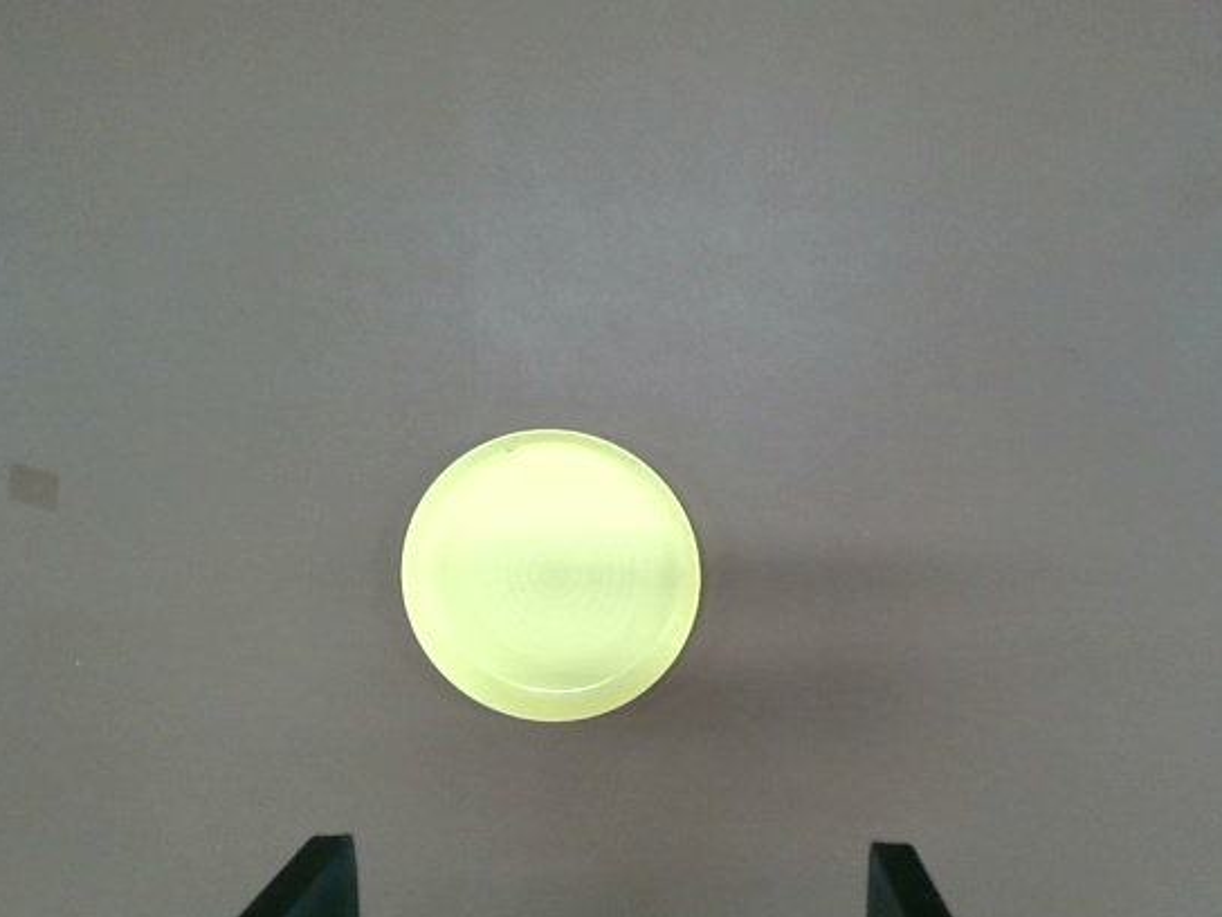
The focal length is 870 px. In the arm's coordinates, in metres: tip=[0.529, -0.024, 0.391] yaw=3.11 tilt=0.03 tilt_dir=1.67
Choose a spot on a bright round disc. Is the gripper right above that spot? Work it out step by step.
Bright round disc: pixel (549, 551)
Spot straight below the gripper: (652, 550)
Offset right in the image ≈ -0.065 m
Offset up in the image ≈ 0.000 m
Image right, in the arm's axes = (cos(yaw), sin(yaw)) = (cos(3.11), sin(3.11)) = (-1.000, 0.032)
Image up, in the arm's axes = (-sin(yaw), cos(yaw)) = (-0.032, -1.000)
Move = offset right * image right + offset up * image up = -0.065 * (-1.000, 0.032) + 0.000 * (-0.032, -1.000) = (0.065, -0.002) m
New position = tip + move = (0.529, -0.024) + (0.065, -0.002) = (0.594, -0.026) m
Length of the move = sqrt(0.065^2 + (-0.002)^2) = 0.065 m
Lined up (within 0.02 m)? 0.065 >= 0.02, so no
